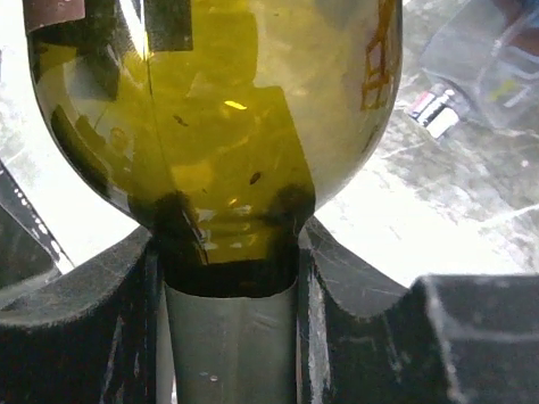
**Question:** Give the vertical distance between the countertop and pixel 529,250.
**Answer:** 0.000m

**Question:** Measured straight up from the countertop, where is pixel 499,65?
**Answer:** 0.097m

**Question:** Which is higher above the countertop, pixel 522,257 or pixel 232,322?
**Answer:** pixel 232,322

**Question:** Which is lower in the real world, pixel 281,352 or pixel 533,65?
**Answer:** pixel 533,65

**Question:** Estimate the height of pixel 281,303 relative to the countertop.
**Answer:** 0.311m

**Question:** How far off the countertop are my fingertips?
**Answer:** 0.269m

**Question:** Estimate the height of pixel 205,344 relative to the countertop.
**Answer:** 0.315m

